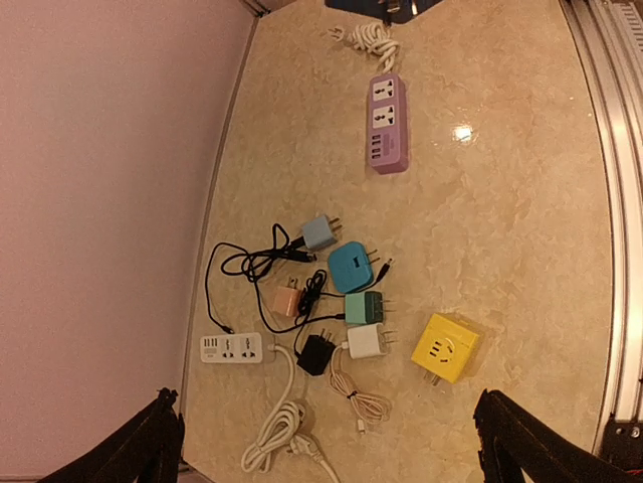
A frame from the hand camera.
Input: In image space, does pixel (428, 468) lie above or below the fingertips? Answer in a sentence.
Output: Pixel (428, 468) appears below the fingertips in the image.
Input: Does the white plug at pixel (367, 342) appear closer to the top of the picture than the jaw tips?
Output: Yes.
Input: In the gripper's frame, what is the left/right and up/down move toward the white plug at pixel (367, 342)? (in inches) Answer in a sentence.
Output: It's 2.2 inches right and 8.6 inches down.
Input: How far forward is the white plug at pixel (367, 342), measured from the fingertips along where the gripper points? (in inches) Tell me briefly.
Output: Roughly 10.7 inches.
